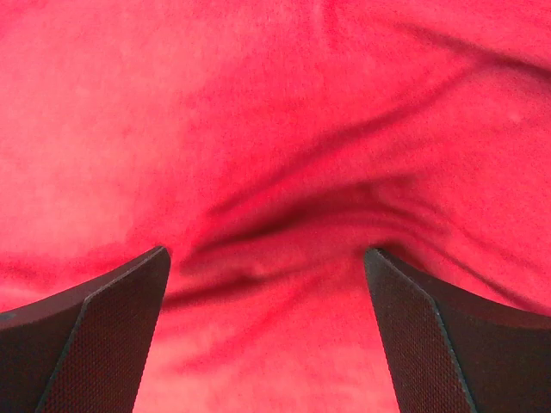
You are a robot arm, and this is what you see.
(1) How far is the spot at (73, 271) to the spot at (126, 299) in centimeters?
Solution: 12.4
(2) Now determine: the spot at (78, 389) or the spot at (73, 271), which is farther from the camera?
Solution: spot at (73, 271)
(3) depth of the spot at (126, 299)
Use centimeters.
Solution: 10.8
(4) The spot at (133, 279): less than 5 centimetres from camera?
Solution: No.
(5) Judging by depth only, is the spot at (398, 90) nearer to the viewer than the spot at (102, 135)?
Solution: Yes.
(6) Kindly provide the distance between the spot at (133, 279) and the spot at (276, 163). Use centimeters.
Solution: 7.5
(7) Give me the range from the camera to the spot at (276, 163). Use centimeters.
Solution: 15.1
